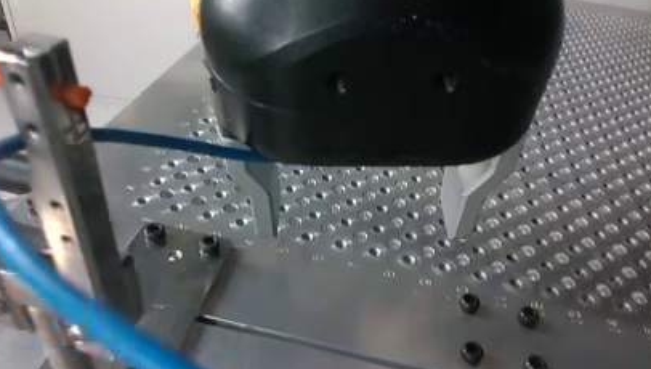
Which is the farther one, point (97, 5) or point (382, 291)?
point (97, 5)

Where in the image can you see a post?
(66, 190)

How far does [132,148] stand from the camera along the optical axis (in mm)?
330

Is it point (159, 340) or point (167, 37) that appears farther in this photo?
point (167, 37)

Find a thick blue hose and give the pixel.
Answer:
[53, 296]

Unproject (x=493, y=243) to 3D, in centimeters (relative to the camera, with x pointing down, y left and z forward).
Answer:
(3.6, -10.2, 29.8)

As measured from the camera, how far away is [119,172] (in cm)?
30.9

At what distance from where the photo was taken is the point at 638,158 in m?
0.40

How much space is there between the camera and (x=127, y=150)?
32.8 cm

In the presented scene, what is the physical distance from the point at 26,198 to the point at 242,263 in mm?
131

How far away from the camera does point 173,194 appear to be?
297mm

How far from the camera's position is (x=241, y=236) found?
276 mm

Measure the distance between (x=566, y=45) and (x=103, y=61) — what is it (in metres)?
1.42

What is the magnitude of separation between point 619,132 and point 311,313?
0.34m

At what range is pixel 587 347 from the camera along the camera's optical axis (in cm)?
24.2

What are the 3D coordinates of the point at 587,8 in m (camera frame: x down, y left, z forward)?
(-0.261, -0.389, 0.732)

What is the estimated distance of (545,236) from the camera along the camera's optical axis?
0.31m

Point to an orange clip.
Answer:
[71, 93]

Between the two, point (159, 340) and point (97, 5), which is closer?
point (159, 340)

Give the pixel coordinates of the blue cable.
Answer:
(161, 140)

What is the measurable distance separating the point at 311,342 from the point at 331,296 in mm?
30
